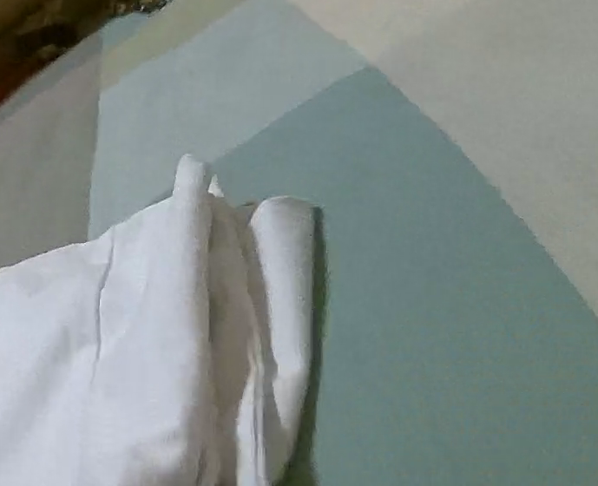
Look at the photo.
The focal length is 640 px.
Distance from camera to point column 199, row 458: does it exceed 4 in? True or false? true
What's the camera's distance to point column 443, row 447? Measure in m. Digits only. 0.153
